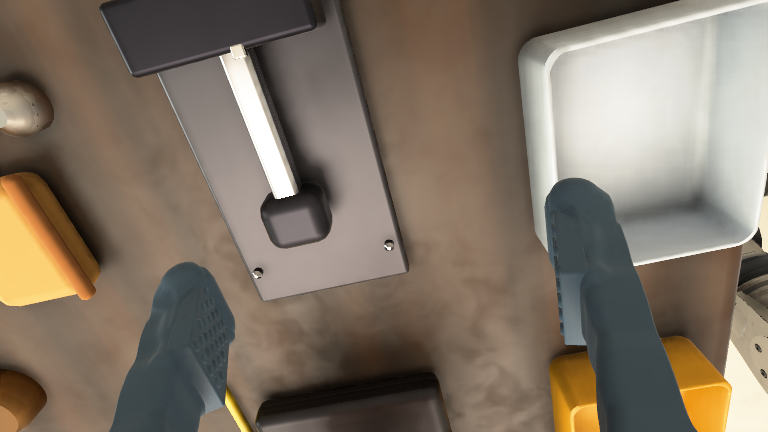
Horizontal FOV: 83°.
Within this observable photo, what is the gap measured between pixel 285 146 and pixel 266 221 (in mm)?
40

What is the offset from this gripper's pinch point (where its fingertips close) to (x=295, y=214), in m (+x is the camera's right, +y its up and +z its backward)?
(-0.043, 0.014, -0.084)

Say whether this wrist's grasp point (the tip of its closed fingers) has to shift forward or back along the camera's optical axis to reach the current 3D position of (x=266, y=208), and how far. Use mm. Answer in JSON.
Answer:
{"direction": "forward", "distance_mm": 86}

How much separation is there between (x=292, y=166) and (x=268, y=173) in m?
0.01

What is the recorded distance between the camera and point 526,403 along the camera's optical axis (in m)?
0.34

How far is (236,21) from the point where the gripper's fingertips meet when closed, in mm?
115

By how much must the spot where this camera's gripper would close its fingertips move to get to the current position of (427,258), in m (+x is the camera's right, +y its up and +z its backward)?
(0.030, -0.014, -0.143)

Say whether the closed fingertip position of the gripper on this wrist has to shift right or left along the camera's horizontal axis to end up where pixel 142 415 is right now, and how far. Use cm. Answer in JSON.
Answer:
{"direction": "left", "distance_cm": 4.7}

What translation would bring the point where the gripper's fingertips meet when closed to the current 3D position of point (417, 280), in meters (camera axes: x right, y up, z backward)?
(0.024, -0.029, -0.151)

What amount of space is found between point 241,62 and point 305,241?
0.09 meters

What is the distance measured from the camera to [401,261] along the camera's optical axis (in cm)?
26.7

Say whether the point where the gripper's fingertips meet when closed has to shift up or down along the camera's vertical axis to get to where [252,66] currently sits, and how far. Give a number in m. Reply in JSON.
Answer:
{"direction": "up", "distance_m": 0.081}

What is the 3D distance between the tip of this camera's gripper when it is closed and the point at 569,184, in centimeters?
5.9

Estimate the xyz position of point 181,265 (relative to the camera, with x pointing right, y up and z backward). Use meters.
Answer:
(-0.060, -0.015, -0.128)

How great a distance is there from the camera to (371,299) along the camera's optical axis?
11.53 inches

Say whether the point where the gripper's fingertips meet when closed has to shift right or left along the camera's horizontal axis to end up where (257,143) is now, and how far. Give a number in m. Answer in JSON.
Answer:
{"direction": "left", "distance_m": 0.060}

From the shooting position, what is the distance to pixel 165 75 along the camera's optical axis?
21.8cm

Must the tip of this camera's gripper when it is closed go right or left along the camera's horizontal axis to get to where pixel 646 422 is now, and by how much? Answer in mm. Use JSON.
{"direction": "right", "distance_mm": 38}

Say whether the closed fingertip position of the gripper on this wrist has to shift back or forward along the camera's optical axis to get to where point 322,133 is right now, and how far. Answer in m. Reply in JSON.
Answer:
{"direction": "forward", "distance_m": 0.096}

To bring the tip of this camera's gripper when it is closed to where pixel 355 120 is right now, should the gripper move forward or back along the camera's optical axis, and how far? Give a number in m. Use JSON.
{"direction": "forward", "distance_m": 0.093}
